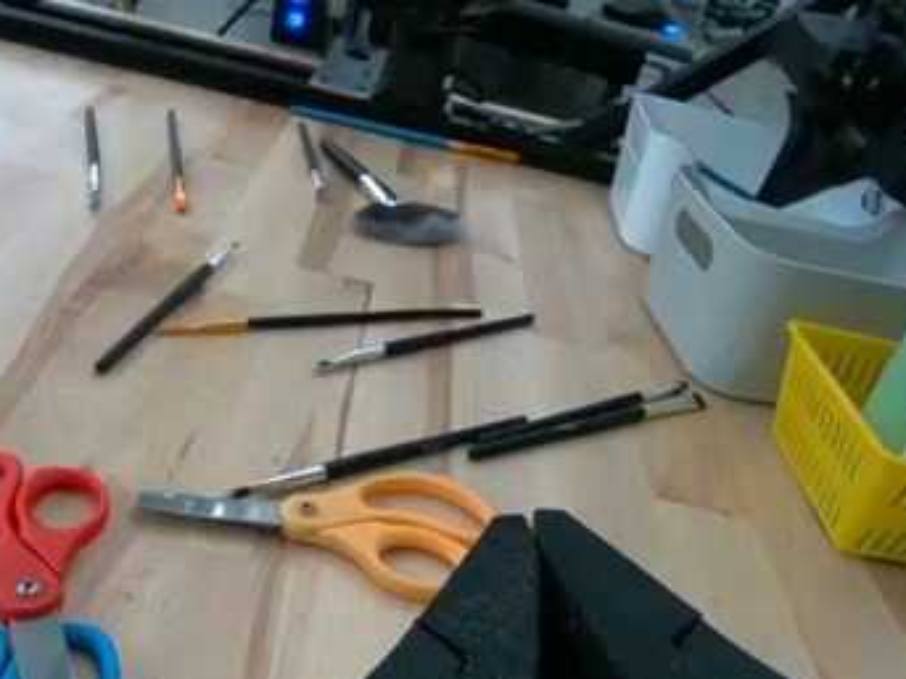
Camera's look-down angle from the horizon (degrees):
28°
